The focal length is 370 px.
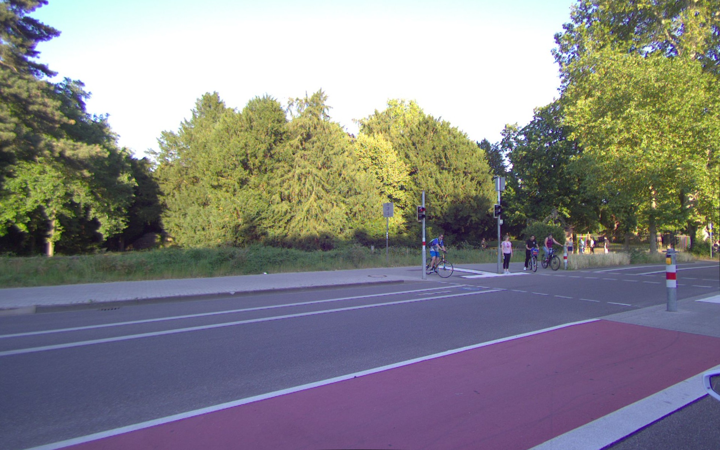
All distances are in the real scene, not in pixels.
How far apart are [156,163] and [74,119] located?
442 inches

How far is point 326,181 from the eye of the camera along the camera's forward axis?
3731cm

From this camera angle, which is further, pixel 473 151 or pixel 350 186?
pixel 473 151

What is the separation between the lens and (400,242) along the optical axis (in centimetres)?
3777

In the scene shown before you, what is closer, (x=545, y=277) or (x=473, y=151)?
(x=545, y=277)

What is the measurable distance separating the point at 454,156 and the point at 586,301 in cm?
3314

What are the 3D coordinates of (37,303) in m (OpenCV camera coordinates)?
(-7.59, 1.70, 8.61)

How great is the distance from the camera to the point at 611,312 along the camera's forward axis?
7287 mm

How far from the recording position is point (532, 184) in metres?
47.7

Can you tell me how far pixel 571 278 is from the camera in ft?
44.5

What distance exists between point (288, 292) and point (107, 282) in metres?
6.47

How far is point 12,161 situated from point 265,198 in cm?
2636

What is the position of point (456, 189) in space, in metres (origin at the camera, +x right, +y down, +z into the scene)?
(9.80, -3.89, 38.69)

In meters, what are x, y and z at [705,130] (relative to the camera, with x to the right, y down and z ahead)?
(22.05, -6.03, 23.73)

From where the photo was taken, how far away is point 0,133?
881 inches

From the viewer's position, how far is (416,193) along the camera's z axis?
3983 centimetres

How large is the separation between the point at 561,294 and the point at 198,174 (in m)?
39.4

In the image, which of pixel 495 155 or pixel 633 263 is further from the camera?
pixel 495 155

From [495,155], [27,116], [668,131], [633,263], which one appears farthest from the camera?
[495,155]

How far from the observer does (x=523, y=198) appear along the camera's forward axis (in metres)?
48.7

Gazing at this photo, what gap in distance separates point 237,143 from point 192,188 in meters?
11.9

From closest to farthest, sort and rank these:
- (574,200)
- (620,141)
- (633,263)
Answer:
(633,263) → (620,141) → (574,200)

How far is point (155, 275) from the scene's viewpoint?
45.8 feet
